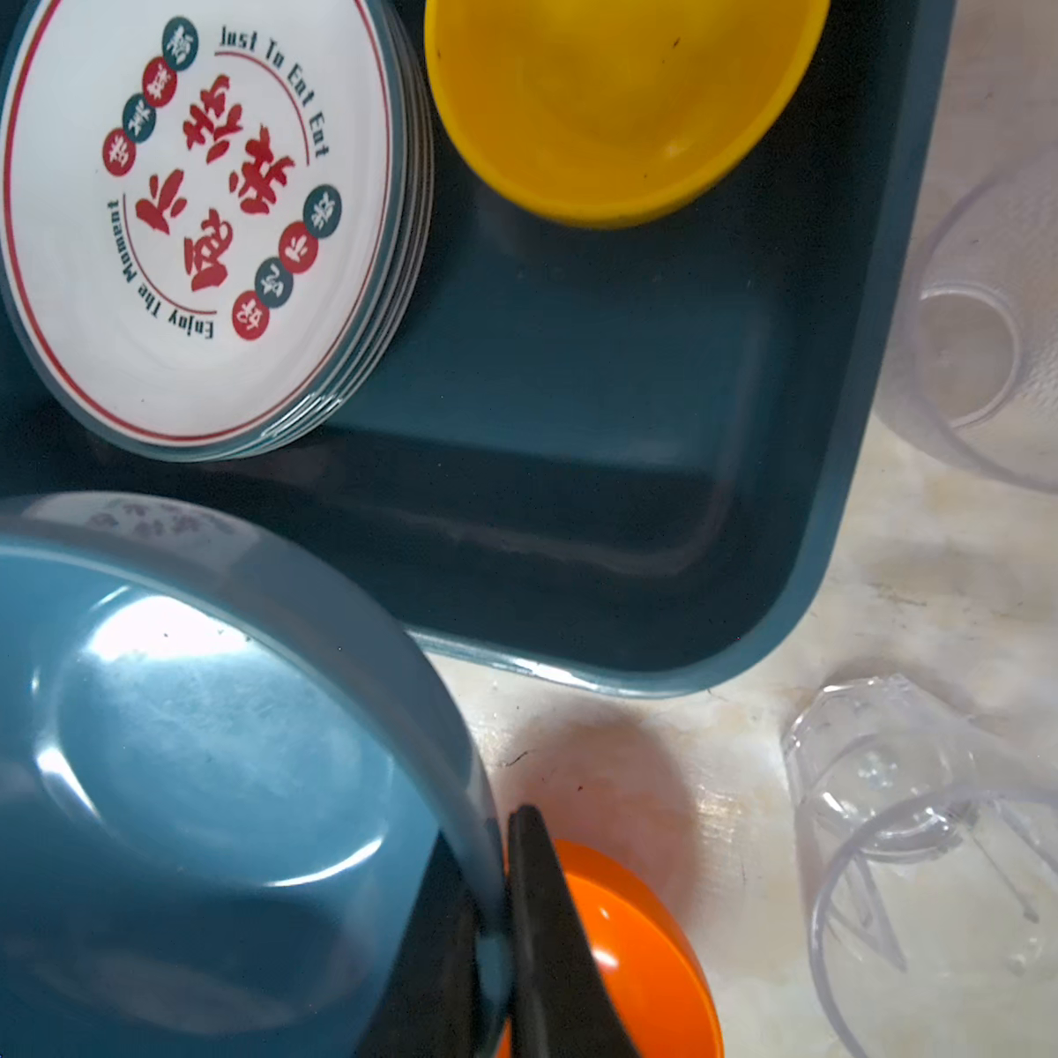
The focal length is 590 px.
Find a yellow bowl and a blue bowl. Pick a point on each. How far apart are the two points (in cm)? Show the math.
Yellow bowl: at (613, 100), depth ≈ 21.3 cm
Blue bowl: at (53, 787), depth ≈ 11.8 cm
Offset across the image ≈ 22.9 cm
Depth offset = 21.3 − 11.8 = 9.5 cm
Distance = √(offset across the image² + depth offset²) = √(22.9² + 9.5²) = 24.8 cm
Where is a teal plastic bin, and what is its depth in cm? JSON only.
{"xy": [584, 512], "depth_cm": 23.8}
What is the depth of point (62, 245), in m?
0.261
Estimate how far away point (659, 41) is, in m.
0.208
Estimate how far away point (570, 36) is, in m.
0.209
